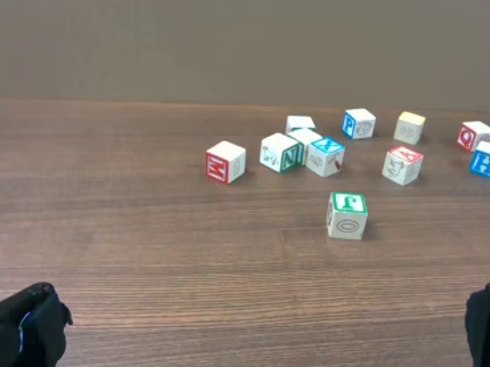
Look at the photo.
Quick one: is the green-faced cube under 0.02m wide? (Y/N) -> N
